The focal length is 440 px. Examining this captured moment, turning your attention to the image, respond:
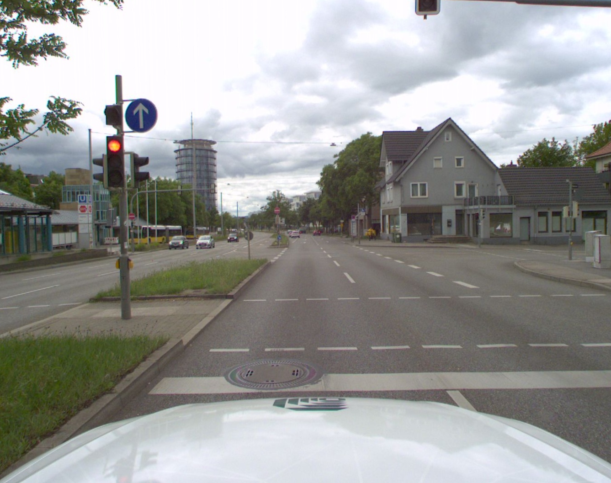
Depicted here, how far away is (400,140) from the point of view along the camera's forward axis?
157 feet

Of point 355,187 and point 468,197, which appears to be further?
point 355,187

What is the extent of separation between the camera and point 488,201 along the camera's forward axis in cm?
3933

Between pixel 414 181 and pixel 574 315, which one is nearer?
pixel 574 315

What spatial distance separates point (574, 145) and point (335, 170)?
30.8m

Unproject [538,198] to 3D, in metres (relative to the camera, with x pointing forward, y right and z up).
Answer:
(39.83, 20.91, 3.86)

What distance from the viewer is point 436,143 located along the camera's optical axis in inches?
1708

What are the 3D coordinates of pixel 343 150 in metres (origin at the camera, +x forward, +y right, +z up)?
(63.63, 5.40, 12.96)

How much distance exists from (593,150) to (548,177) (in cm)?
2021

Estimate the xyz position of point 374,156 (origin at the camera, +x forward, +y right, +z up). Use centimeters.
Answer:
(5869, 911, 1124)

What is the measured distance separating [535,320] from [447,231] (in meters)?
37.7

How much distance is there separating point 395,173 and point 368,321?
38.1m

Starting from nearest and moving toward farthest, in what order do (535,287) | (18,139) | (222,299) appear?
(18,139) < (222,299) < (535,287)

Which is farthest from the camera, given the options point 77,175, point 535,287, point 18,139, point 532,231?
point 77,175

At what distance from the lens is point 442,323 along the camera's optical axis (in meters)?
7.29

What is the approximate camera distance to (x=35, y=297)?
454 inches

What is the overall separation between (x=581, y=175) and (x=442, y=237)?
567 inches

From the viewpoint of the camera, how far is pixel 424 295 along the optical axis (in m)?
10.3

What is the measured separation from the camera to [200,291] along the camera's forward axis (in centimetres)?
1024

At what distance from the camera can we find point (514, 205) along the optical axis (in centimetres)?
3925

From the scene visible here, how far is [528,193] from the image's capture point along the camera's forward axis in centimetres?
4039

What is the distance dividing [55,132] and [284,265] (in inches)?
616
